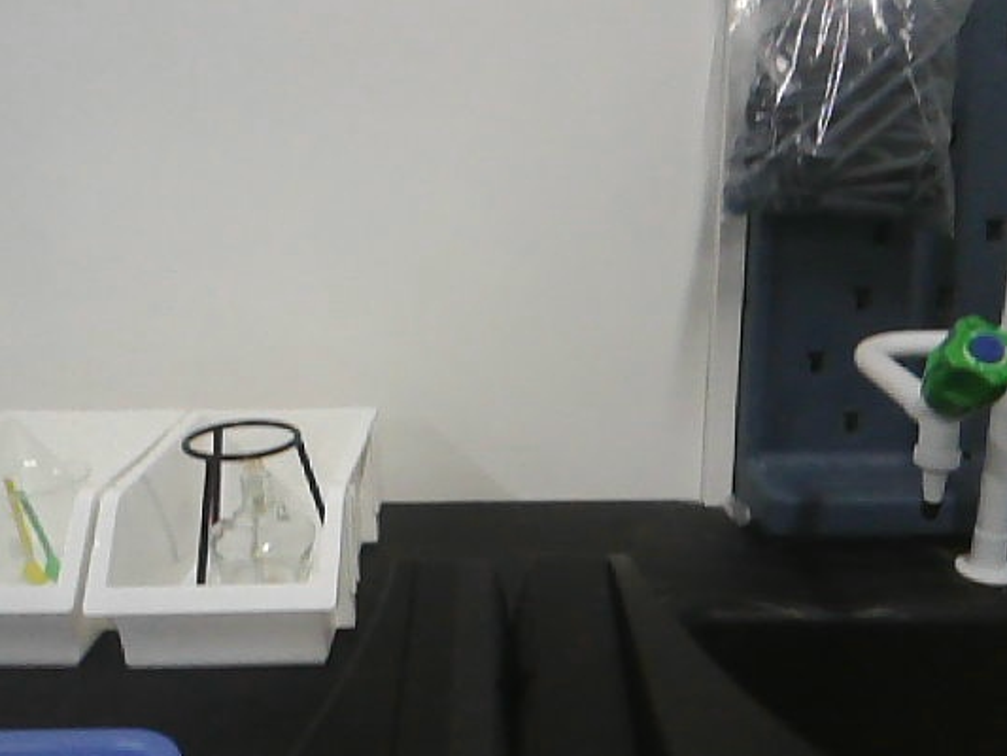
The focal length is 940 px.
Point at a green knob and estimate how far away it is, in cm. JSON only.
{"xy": [973, 363], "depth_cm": 47.2}
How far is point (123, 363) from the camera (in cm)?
83.3
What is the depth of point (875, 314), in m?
0.79
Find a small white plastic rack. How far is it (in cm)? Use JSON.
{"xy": [118, 524], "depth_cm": 59.9}
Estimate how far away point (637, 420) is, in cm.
84.3
